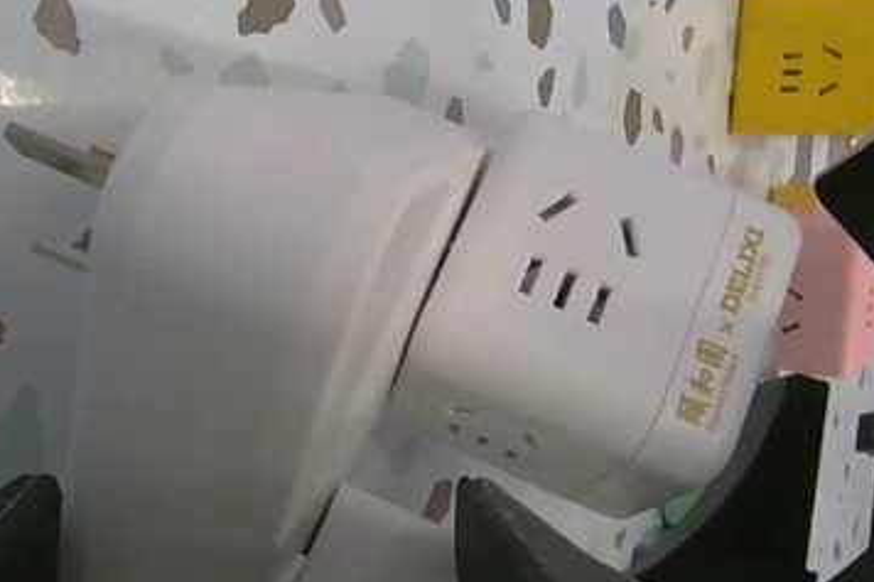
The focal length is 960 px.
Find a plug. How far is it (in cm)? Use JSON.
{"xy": [595, 332], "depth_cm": 15.8}
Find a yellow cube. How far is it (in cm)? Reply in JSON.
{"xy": [835, 50], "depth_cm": 36.3}
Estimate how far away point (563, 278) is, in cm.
16.1
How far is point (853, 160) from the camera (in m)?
0.203
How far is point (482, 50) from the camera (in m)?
0.260
